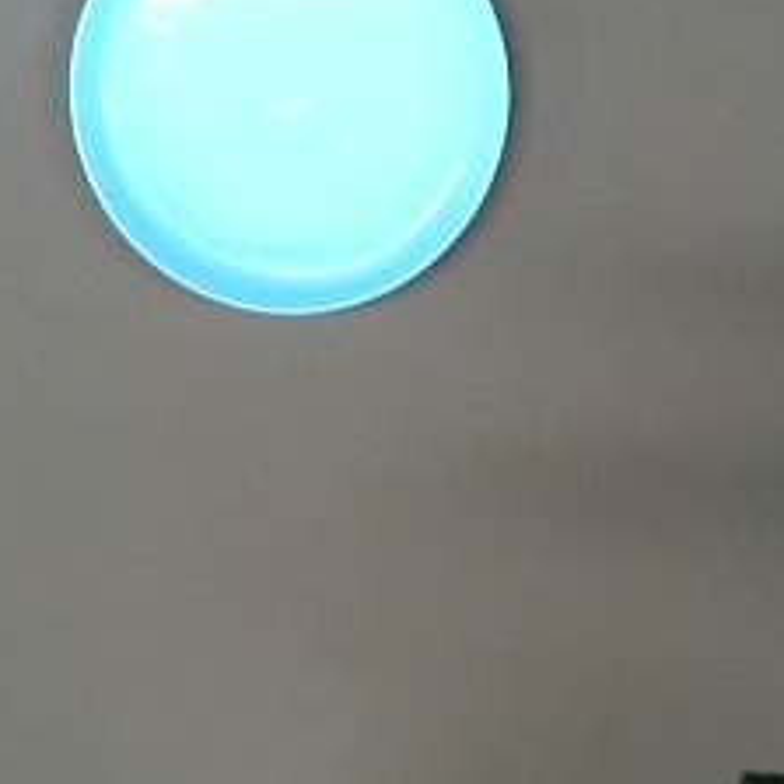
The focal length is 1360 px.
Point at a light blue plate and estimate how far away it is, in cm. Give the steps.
Location: (288, 78)
Opposite edges: (71, 91), (509, 91)
Size in pixels = 509 - 71 = 438 px
True size: about 18.5 cm
Depth = focal length * true size / size in pixels = 1360 * 18.5 / 438 = 57.4 cm
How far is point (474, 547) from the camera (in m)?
0.626
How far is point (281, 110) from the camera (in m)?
0.584
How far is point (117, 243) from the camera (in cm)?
60.3
